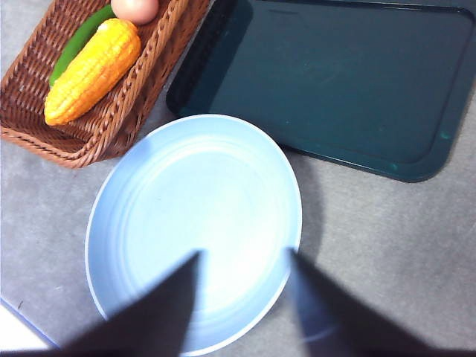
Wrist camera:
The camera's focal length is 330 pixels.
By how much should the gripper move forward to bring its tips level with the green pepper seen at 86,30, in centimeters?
33.0 centimeters
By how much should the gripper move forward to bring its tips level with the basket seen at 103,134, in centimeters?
18.3 centimeters
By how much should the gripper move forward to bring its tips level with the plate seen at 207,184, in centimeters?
18.1 centimeters
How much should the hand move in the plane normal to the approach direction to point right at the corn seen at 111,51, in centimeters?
13.7 centimeters to the left; 6.7 centimeters up
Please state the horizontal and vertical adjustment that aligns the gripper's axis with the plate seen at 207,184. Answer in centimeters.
3.4 centimeters to the left; 4.5 centimeters down
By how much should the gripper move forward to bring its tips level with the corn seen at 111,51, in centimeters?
26.8 centimeters
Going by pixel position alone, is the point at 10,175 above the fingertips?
yes
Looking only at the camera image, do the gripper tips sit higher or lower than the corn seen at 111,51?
lower
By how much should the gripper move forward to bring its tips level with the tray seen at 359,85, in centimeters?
19.4 centimeters
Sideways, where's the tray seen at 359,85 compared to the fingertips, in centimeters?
9.9 centimeters to the right
